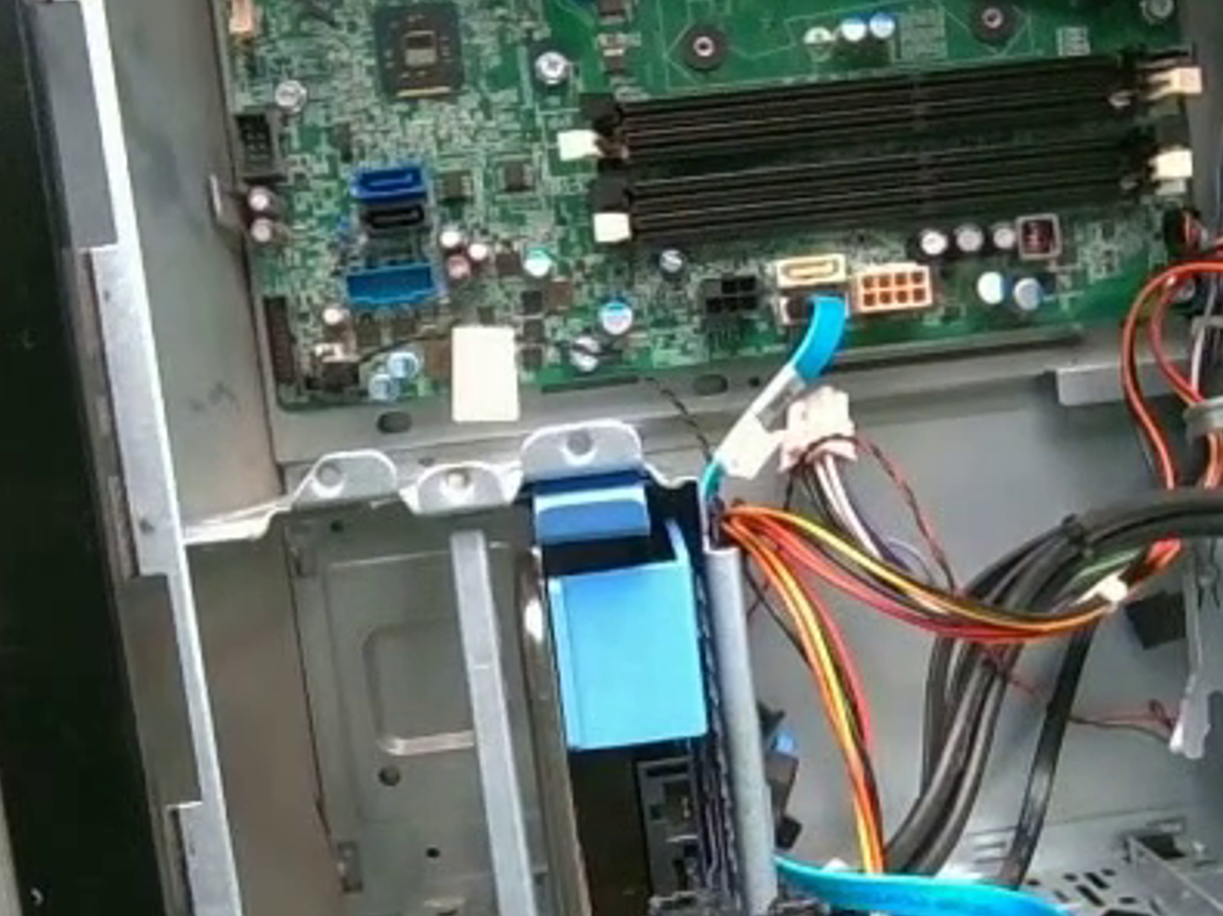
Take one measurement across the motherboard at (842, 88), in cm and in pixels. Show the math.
True size ≈ 23.7 cm
Endpoints: (233, 88), (1187, 88)
Size in the image = 1187 − 233 = 954 px
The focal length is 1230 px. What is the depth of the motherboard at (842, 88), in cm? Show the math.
Distance = focal length × true size ÷ size in the image = 1230 × 23.7 ÷ 954 = 30.6 cm
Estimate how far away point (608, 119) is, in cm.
29.5
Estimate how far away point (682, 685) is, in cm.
18.2
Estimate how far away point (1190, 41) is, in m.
0.307
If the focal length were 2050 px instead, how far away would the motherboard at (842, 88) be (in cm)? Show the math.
Distance = focal length × true size ÷ size in the image = 2050 × 23.7 ÷ 954 = 50.9 cm
